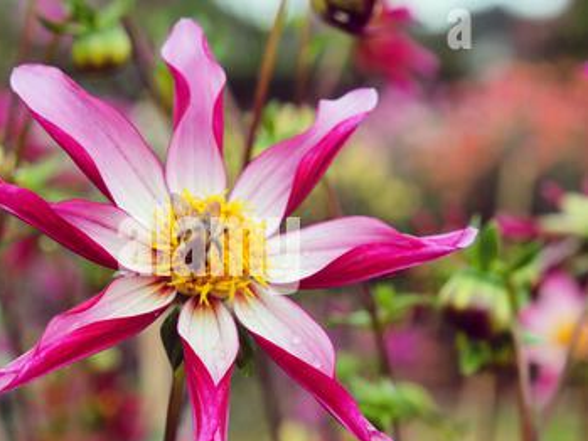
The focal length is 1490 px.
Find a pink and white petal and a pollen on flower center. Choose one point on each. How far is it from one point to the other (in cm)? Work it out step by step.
Pink and white petal: at (354, 251), depth ≈ 31.7 cm
Pollen on flower center: at (209, 246), depth ≈ 34.4 cm
Difference in the image plane ≈ 3.1 cm
Depth difference = 34.4 - 31.7 = 2.7 cm
Distance = sqrt(difference in the image plane^2 + depth difference^2) = sqrt(3.1^2 + 2.7^2) = 4.1 cm
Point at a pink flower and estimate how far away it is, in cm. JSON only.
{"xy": [177, 273], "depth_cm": 33.5}
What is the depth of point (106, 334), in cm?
31.0
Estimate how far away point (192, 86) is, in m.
0.33
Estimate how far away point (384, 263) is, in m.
0.32
